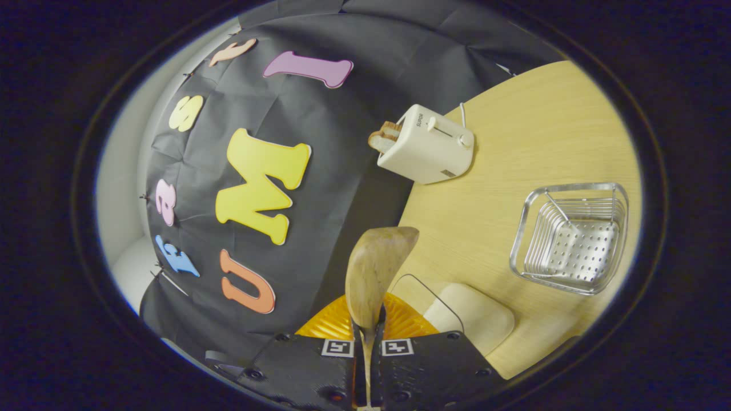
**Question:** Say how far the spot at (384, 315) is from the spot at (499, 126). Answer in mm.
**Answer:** My estimate is 450 millimetres.

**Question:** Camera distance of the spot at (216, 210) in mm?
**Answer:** The depth is 529 millimetres.

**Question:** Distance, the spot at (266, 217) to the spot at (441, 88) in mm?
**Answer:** They're about 791 millimetres apart.

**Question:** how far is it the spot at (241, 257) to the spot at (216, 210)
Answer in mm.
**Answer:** About 223 millimetres, straight-line.

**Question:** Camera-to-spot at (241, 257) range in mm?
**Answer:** Maybe 597 millimetres.

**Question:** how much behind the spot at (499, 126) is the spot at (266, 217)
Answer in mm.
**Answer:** 280 millimetres more distance.

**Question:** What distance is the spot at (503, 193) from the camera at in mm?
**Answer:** I'd estimate 258 millimetres.

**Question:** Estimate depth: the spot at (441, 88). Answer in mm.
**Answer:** 458 millimetres from the camera.

